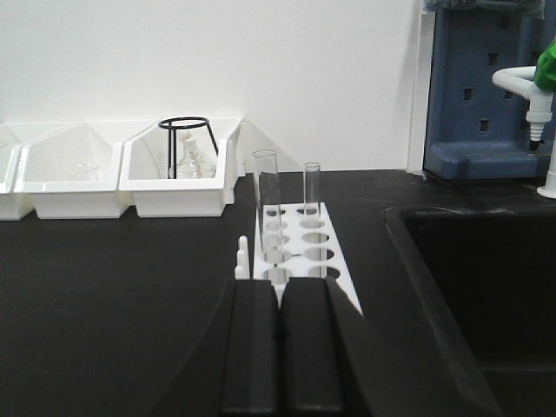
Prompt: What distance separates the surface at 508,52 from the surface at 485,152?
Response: My estimate is 16.7 cm.

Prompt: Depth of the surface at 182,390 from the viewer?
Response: The camera is 7.2 cm from the surface at 182,390.

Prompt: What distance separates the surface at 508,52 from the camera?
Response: The depth is 71.6 cm.

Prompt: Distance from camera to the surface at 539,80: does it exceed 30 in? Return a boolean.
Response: False

